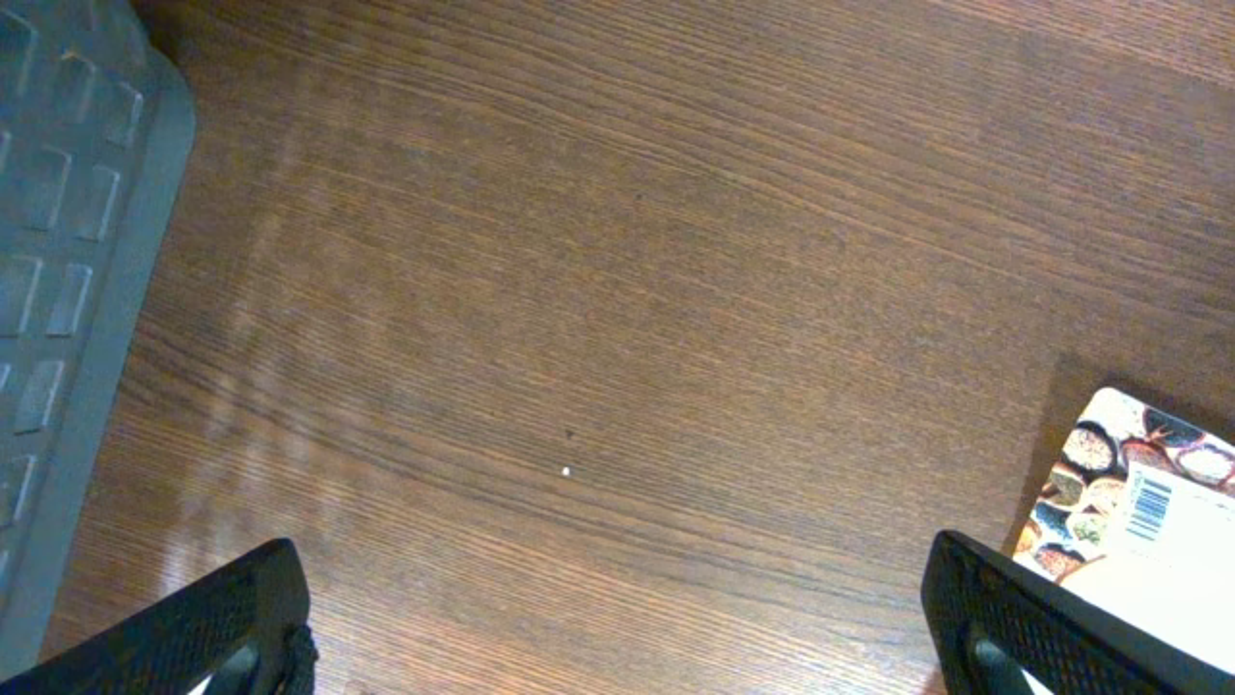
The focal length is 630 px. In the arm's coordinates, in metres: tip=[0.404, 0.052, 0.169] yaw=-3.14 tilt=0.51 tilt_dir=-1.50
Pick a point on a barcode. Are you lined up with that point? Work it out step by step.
Barcode: at (1154, 493)
Where the gripper would land: (631, 448)
Gap right in the image ≈ 0.222 m
Gap up in the image ≈ -0.015 m
Image right, in the arm's axes = (cos(yaw), sin(yaw)) = (cos(-3.14), sin(-3.14)) = (-1.000, -0.002)
Image up, in the arm's axes = (-sin(yaw), cos(yaw)) = (0.002, -1.000)
Move = gap right × image right + gap up × image up = 0.222 × (-1.000, -0.002) + (-0.015) × (0.002, -1.000) = (-0.222, 0.015) m
Goal = tip + move = (0.404, 0.052) + (-0.222, 0.015) = (0.182, 0.067) m
Length of the move = √((-0.222)² + 0.015²) = 0.223 m
Lined up (within 0.02 m)? 0.223 ≥ 0.02, so no
